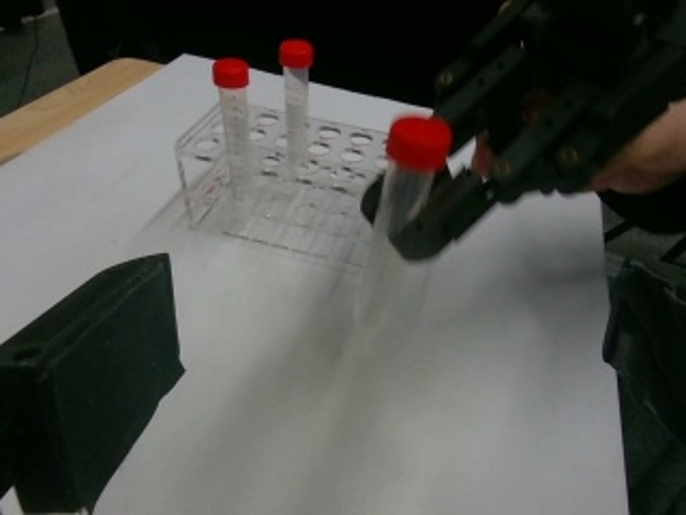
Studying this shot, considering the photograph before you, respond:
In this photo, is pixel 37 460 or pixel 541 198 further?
pixel 541 198

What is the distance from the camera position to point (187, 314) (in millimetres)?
301

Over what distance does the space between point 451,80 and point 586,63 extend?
0.052 meters

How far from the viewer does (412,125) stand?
158 millimetres

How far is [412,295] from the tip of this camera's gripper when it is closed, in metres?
0.218

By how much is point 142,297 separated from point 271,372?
0.675 feet

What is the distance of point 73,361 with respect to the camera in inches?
2.48

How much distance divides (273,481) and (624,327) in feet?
0.647

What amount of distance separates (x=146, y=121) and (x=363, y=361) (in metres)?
0.342

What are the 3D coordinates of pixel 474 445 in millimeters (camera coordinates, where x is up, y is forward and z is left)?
(-102, 251, -71)

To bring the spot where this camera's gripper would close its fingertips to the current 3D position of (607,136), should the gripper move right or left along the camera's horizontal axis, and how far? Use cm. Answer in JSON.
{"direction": "right", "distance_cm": 8.1}

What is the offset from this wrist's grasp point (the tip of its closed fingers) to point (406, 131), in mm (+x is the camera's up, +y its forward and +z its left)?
(49, 41, -10)

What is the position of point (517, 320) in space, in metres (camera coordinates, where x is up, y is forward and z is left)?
(-0.043, 0.315, -0.119)

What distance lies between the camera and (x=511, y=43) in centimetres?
19.2

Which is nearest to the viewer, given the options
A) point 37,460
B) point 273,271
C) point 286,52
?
point 37,460

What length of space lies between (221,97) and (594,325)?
0.287 m

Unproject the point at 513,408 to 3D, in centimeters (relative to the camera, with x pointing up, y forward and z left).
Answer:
(-8.8, 26.8, -9.9)

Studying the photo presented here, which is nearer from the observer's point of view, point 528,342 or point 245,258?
point 528,342

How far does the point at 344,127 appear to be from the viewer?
1.140 ft

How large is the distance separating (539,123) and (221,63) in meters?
0.190

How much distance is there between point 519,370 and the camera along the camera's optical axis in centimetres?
28.7

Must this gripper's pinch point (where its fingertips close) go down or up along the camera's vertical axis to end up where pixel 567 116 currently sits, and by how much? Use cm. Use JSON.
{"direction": "up", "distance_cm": 5.8}

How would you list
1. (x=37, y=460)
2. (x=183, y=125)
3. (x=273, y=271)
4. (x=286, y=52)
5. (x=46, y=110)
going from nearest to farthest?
1. (x=37, y=460)
2. (x=286, y=52)
3. (x=273, y=271)
4. (x=183, y=125)
5. (x=46, y=110)

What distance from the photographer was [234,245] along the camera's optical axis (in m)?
0.350

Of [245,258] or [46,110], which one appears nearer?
[245,258]

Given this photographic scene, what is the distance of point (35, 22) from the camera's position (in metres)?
2.149

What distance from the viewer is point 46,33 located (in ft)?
6.915
